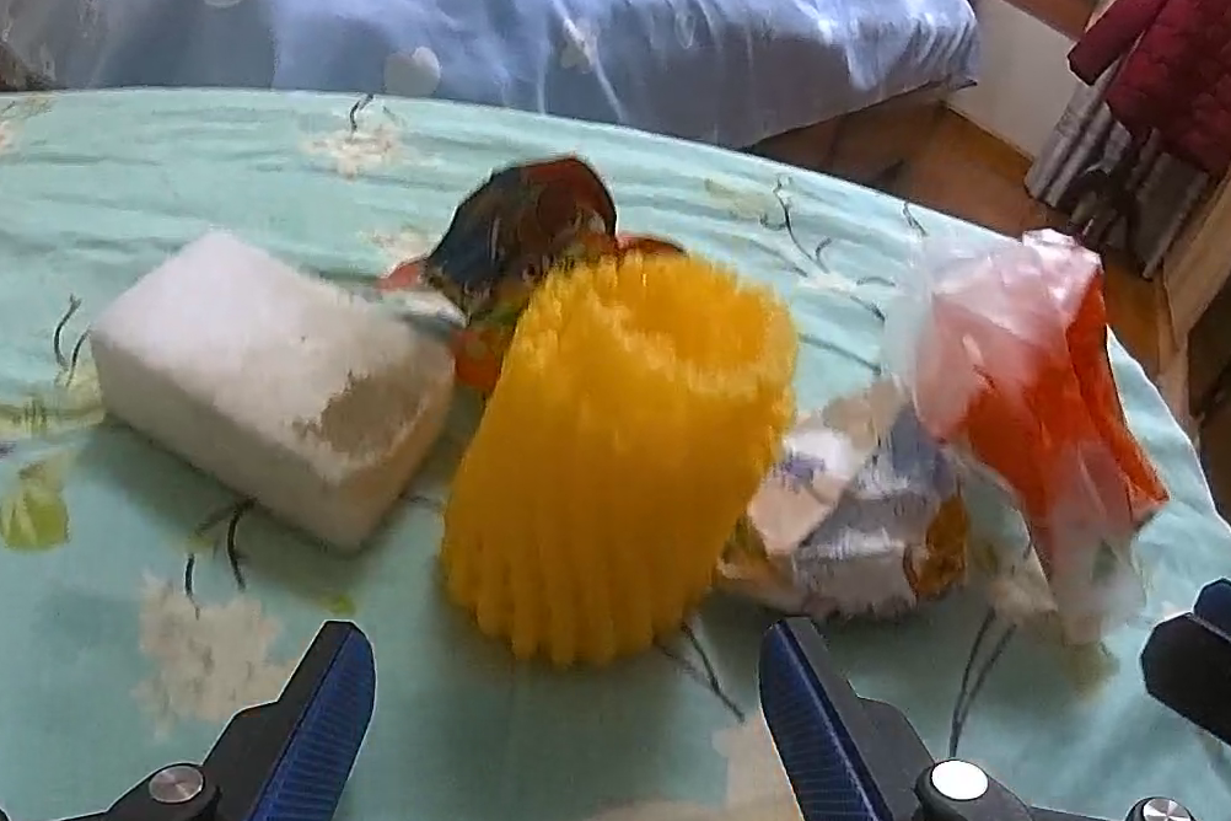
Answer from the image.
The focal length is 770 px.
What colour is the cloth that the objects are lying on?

Pale mint green

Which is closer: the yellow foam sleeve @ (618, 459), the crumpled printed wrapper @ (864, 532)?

The yellow foam sleeve

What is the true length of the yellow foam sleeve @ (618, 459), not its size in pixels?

88 mm

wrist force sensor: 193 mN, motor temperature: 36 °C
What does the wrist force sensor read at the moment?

193 mN

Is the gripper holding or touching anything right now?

No, its jaws are open and nothing is held between them.

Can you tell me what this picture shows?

A gripper faces a few pieces of packaging, including a pale block, a ribbed foam tube and crumpled wrappers, laid out on a flowered cloth.

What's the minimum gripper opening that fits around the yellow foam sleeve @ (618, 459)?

51 mm

